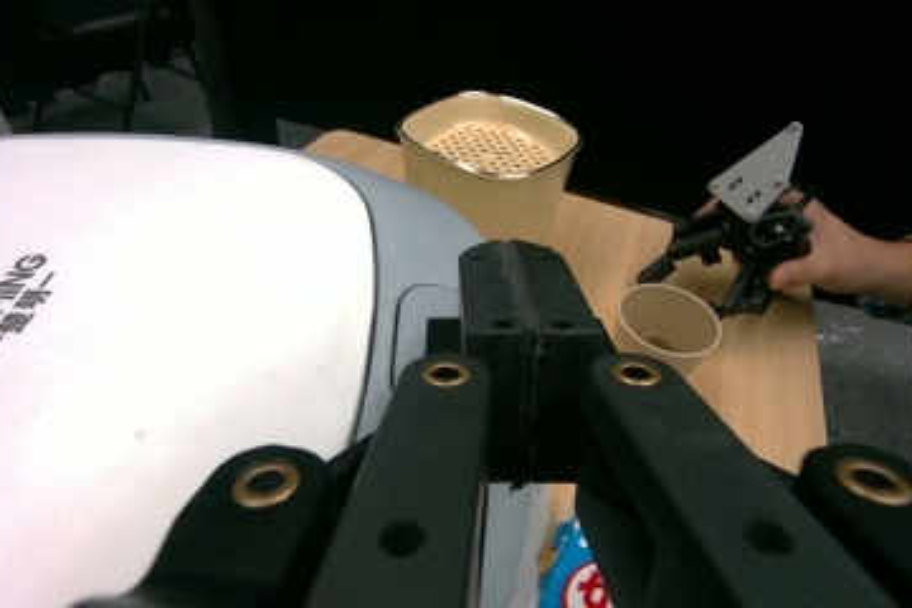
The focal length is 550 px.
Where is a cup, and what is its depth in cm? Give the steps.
Pixel: (667, 323)
Endpoints: (619, 308), (717, 343)
Apparent size = sqrt((717 - 619)**2 + (343 - 308)**2) = 104 px
Real size ~ 7.2 cm
Distance = focal length * real size / apparent size = 550 * 7.2 / 104 = 38.1 cm
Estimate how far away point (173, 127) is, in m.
2.054
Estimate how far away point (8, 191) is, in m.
0.153
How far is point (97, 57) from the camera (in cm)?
213.0
